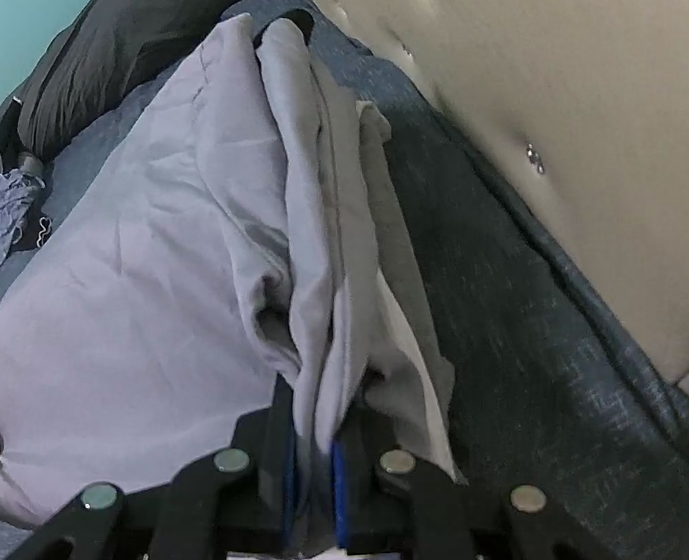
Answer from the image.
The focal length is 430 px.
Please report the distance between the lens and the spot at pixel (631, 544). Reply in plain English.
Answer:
In this image, the depth of the spot at pixel (631, 544) is roughly 13.5 centimeters.
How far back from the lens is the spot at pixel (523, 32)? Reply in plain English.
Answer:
The spot at pixel (523, 32) lies at roughly 15.4 centimeters from the camera.
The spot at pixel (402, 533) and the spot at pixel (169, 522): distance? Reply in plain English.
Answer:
A straight line from the spot at pixel (402, 533) to the spot at pixel (169, 522) would be 4.0 centimeters long.
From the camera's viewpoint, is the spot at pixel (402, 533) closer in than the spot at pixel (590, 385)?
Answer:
yes
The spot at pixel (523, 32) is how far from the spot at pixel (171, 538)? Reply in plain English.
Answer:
The Euclidean distance from the spot at pixel (171, 538) to the spot at pixel (523, 32) measures 20.9 centimeters.
